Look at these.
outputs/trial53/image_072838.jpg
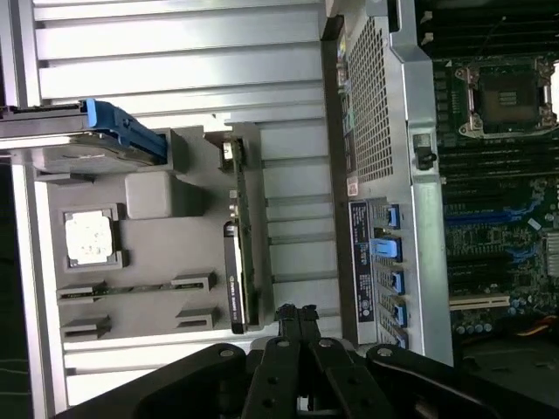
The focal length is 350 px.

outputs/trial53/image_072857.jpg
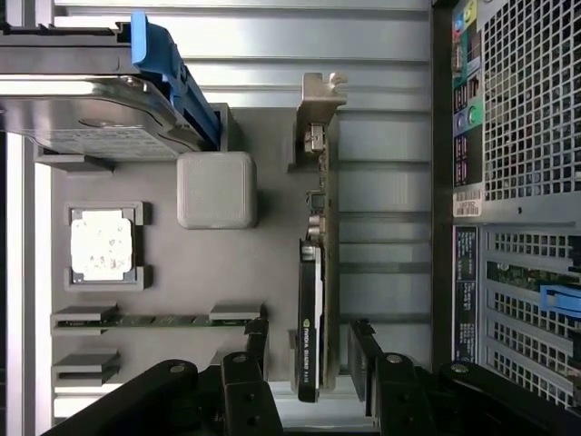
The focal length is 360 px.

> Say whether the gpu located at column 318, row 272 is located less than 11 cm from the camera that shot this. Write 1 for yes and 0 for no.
0
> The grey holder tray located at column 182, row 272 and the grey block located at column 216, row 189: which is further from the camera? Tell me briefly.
The grey holder tray.
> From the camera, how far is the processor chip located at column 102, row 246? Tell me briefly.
Close to 25 cm.
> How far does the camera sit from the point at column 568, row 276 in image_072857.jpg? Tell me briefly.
I'd estimate 16 cm.
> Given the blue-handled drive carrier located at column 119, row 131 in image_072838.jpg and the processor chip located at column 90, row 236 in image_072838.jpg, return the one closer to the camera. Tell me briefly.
The blue-handled drive carrier, by the look of it.
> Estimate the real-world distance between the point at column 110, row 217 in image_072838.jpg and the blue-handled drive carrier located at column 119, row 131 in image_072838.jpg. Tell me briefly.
Approximately 15 cm.
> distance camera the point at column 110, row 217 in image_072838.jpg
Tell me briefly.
Estimated at 33 cm.
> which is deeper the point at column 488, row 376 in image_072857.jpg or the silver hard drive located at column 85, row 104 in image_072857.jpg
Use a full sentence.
The silver hard drive located at column 85, row 104 in image_072857.jpg is more distant.
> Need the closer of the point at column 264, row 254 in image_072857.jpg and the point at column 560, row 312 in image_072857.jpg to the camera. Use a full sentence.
The closer one is the point at column 560, row 312 in image_072857.jpg.
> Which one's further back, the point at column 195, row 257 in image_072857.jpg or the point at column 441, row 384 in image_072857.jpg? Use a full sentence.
I'd go with the point at column 195, row 257 in image_072857.jpg.
